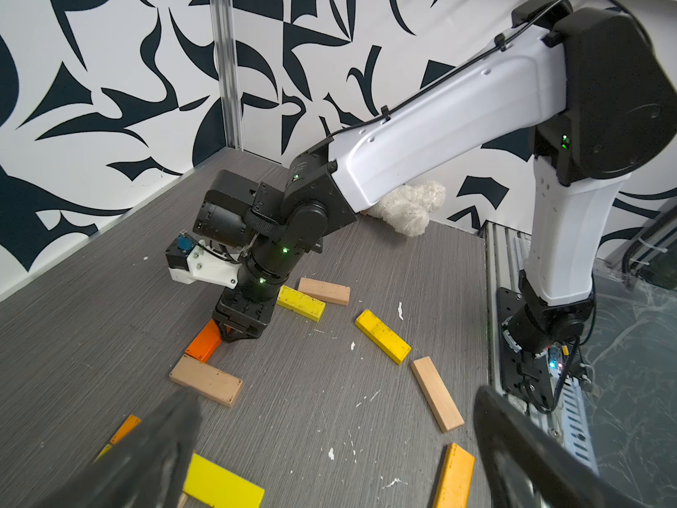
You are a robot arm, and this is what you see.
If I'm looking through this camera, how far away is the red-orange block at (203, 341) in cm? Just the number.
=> 40.1
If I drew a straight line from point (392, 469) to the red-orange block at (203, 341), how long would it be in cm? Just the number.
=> 29.1
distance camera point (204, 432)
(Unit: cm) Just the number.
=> 34.2
